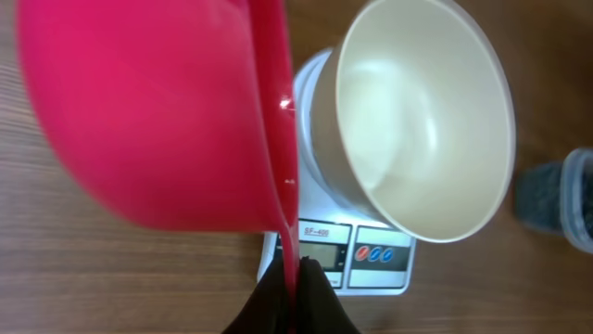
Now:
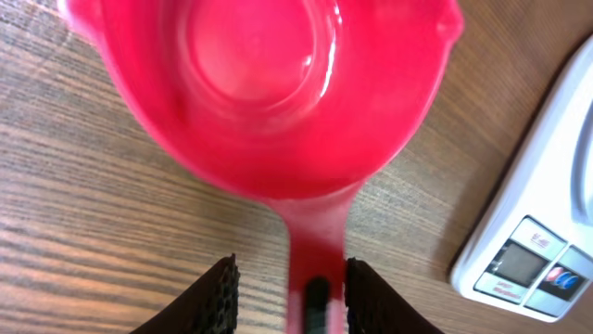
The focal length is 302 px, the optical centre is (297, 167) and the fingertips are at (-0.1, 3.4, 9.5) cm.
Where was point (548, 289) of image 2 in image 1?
[367, 267]
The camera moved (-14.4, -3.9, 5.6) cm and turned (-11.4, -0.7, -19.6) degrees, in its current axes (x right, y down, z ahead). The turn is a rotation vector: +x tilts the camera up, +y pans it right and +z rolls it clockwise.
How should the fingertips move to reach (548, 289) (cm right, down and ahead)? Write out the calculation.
Match in image 1: (367, 267)
Lens distortion: small
Corrected for the turn = (367, 267) rotated by (11.4, 0.7, 19.6) degrees = (341, 222)
Parallax in x = 341 - 548 = -207 px
Pixels from centre = 341 - 297 = 44 px
Depth = (focal length * move right - pixels from centre * move ahead) / parallax = (302 * (-14.4) - 44 * 5.6) / (-207) = (-4348.8 - 246.4) / (-207) = -4595.2 / (-207) = 22.2 cm
Right of the camera: about 18.7 cm
Down from the camera: about 9.1 cm
From the fingertips = (right, down, depth) - fingertips = (18.7, 9.1, 22.2) - (-0.1, 3.4, 9.5) = (18.8, 5.7, 12.7) cm
Would the fingertips close on that exact spot? no
